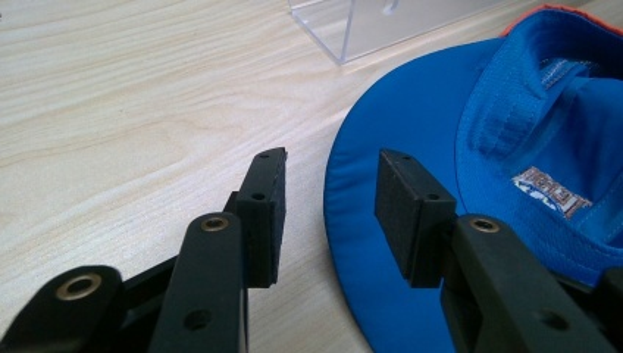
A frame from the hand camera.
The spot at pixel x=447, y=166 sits 0.151 m from the camera.
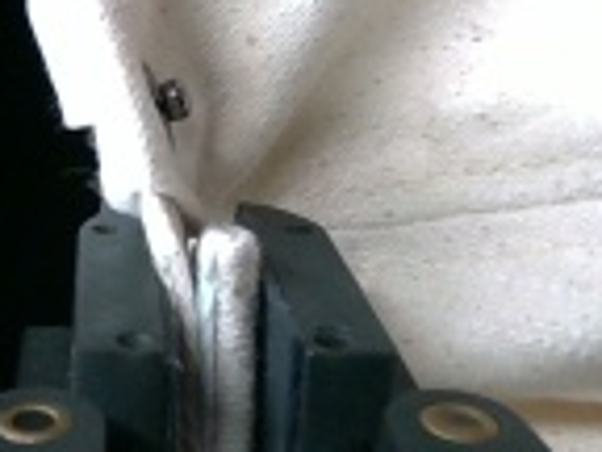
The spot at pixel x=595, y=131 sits 0.161 m from the camera.
